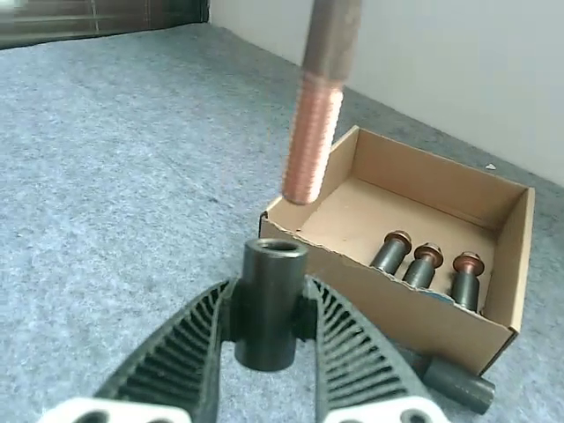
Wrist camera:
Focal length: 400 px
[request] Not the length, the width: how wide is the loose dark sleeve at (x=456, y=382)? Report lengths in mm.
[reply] Roughly 17 mm.
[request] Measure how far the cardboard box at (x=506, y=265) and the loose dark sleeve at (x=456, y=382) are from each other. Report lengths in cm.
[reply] Around 9.5 cm.
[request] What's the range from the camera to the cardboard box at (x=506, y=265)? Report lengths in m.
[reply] It's roughly 0.267 m from the lens.
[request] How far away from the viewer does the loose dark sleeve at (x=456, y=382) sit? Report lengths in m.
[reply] 0.213 m.
